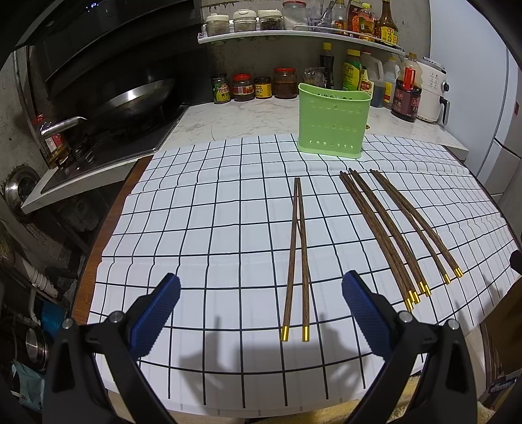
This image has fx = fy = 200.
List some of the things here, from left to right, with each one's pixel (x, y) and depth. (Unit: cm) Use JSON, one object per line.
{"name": "black gas stove", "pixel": [93, 152], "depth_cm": 55.4}
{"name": "glass jar", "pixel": [243, 90], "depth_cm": 65.4}
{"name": "glass jar", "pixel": [263, 87], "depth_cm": 66.4}
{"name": "brown wooden chopstick", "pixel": [284, 335], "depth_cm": 17.6}
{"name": "glass jar", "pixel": [285, 86], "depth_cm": 64.6}
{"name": "brown wooden chopstick", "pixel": [305, 271], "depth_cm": 22.2}
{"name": "green plastic basket", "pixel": [332, 122], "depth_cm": 33.3}
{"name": "green bottle", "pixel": [352, 66], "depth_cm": 55.8}
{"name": "white plastic jug", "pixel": [374, 67], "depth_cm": 54.3}
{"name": "brown wooden chopstick", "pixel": [398, 269], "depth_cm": 20.6}

